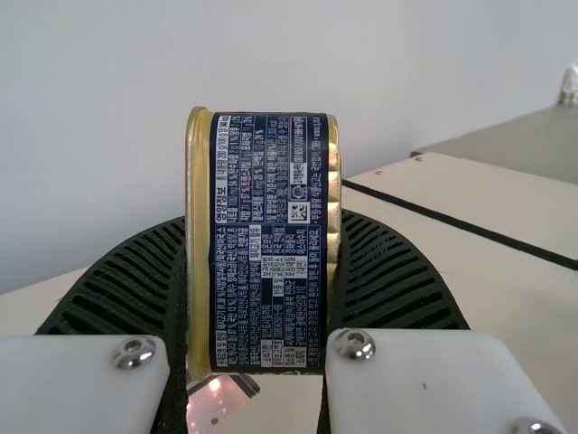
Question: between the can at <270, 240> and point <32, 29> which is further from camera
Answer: Point <32, 29>

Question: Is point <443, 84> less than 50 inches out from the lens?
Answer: Yes

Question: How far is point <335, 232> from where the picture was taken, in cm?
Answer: 10 centimetres

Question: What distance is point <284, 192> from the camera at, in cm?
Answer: 10 centimetres

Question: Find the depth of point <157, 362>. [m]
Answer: 0.06 metres

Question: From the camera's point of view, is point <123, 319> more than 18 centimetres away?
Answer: No

